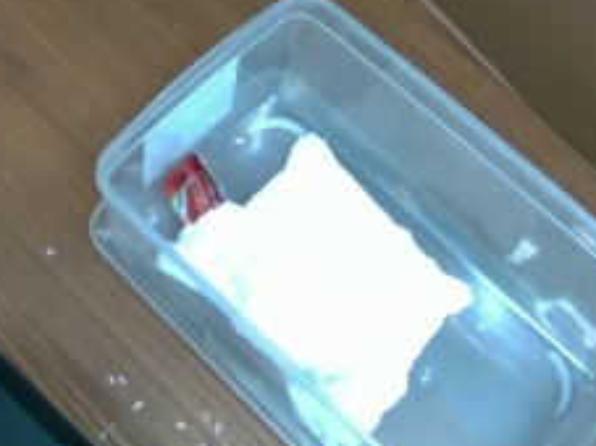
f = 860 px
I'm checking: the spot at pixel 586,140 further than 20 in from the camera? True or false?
True
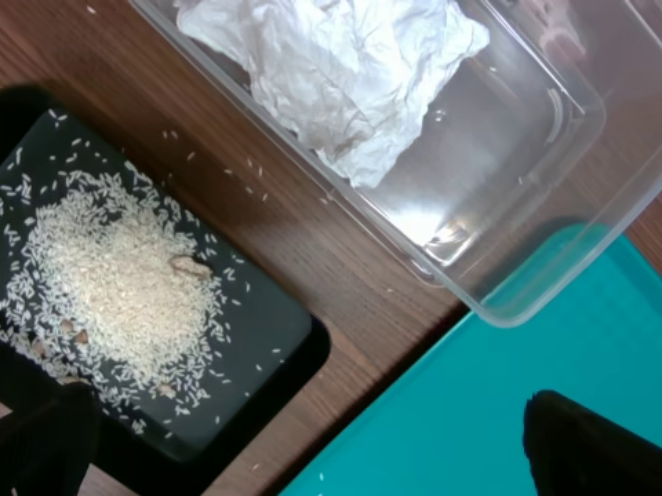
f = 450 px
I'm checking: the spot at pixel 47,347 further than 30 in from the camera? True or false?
False
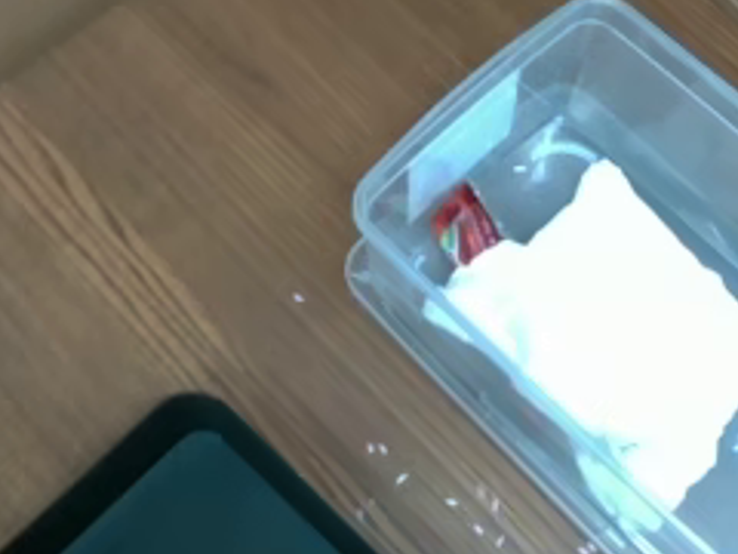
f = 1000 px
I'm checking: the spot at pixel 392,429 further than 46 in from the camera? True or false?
False
